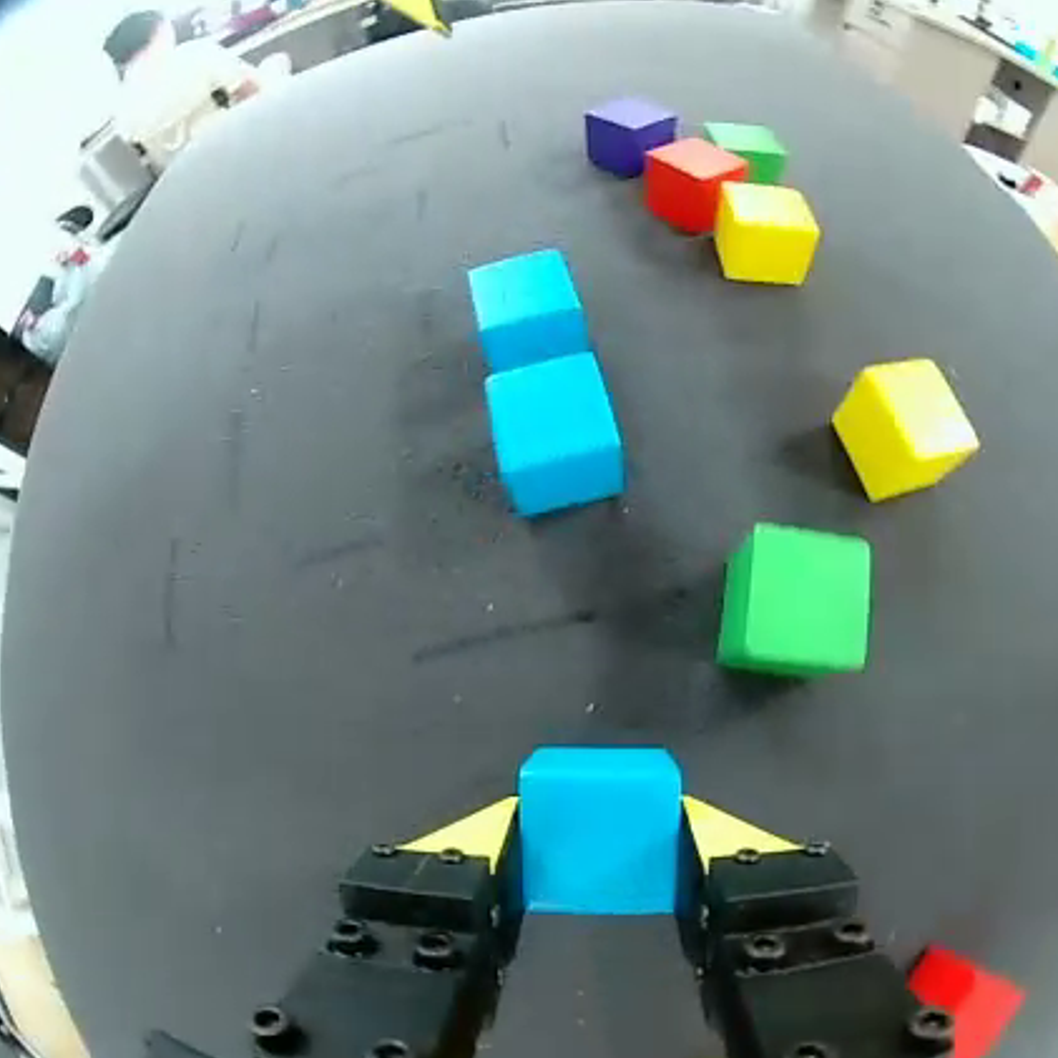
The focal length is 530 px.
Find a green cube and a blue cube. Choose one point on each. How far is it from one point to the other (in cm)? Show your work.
Green cube: pixel (800, 581), depth ≈ 11.4 cm
Blue cube: pixel (559, 443), depth ≈ 12.3 cm
Offset in the image plane ≈ 6.4 cm
Depth offset = 12.3 - 11.4 = 0.9 cm
Total distance = √(offset in the image plane² + depth offset²) = √(6.4² + 0.9²) = 6.5 cm
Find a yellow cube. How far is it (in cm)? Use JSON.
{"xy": [765, 229], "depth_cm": 14.2}
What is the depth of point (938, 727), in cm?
13.3
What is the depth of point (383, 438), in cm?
15.8
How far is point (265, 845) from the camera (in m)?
0.13
